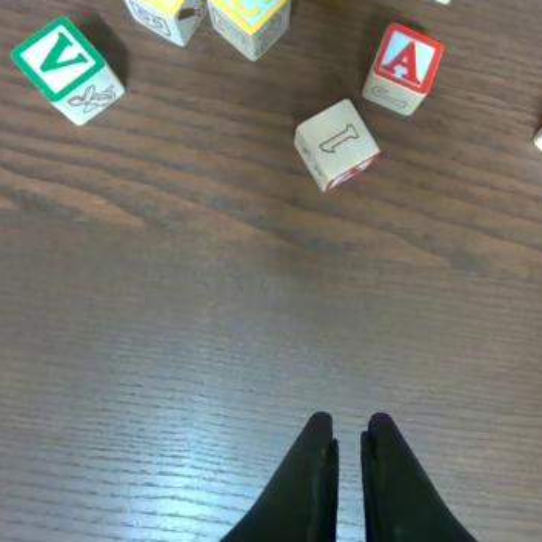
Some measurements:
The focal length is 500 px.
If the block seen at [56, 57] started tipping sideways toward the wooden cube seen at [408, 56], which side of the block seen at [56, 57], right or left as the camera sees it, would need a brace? right
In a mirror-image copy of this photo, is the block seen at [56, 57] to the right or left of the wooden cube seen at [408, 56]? right
